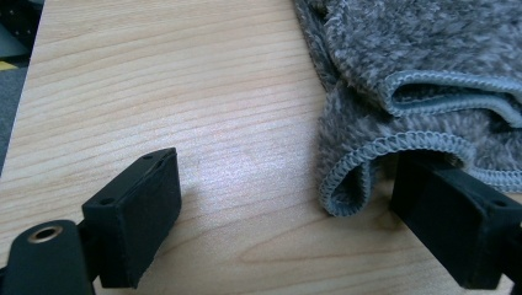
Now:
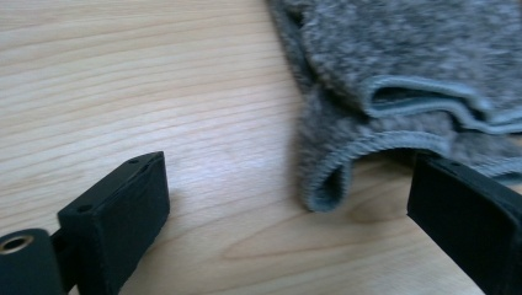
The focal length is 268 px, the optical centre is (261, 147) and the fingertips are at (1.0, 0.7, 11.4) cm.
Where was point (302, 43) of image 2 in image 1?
[325, 39]
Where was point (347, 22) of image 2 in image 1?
[375, 15]
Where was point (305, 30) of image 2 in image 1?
[328, 25]
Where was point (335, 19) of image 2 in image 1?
[361, 11]
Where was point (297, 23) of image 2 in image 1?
[321, 19]
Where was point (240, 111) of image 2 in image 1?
[262, 111]
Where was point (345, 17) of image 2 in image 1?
[373, 9]
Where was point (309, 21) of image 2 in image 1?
[332, 16]
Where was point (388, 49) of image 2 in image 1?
[418, 41]
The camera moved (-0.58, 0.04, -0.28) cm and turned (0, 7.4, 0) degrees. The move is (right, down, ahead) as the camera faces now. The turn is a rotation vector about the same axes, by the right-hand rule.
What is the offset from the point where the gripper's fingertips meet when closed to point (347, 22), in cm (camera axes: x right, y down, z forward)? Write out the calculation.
In image 1: (375, 15)
Lens distortion: small
Corrected for the turn = (375, 15) rotated by (0, -7.4, 0) degrees = (336, 21)
Disparity in x = 336 − 347 = -11 px
Pixels from centre = 336 − 261 = 75 px
Depth = (focal length × move right − pixels from centre × move ahead) ÷ disparity = (268 × (-0.58) − 75 × (-0.28)) ÷ (-11) = (-155.44 − (-21)) ÷ (-11) = -134.44 ÷ (-11) = 12.2 cm
Right of the camera = (x − centre x) × depth ÷ focal length = (347 − 261) × 12.2 ÷ 268 = 3.9 cm
Down from the camera = (y − centre y) × depth ÷ focal length = (22 − 147) × 12.2 ÷ 268 = -5.7 cm
Offset = (right, down, depth) − fingertips = (3.9, -5.7, 12.2) − (1.0, 0.7, 11.4) = (2.9, -6.4, 0.8) cm
Between the fingers? no
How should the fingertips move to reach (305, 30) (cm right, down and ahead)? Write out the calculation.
In image 1: (328, 25)
Lens distortion: small
Corrected for the turn = (328, 25) rotated by (0, -7.4, 0) degrees = (292, 28)
Disparity in x = 292 − 305 = -13 px
Pixels from centre = 292 − 261 = 31 px
Depth = (focal length × move right − pixels from centre × move ahead) ÷ disparity = (268 × (-0.58) − 31 × (-0.28)) ÷ (-13) = (-155.44 − (-8.68)) ÷ (-13) = -146.76 ÷ (-13) = 11.3 cm
Right of the camera = (x − centre x) × depth ÷ focal length = (305 − 261) × 11.3 ÷ 268 = 1.9 cm
Down from the camera = (y − centre y) × depth ÷ focal length = (30 − 147) × 11.3 ÷ 268 = -4.9 cm
Offset = (right, down, depth) − fingertips = (1.9, -4.9, 11.3) − (1.0, 0.7, 11.4) = (0.9, -5.6, -0.1) cm
Between the fingers? no
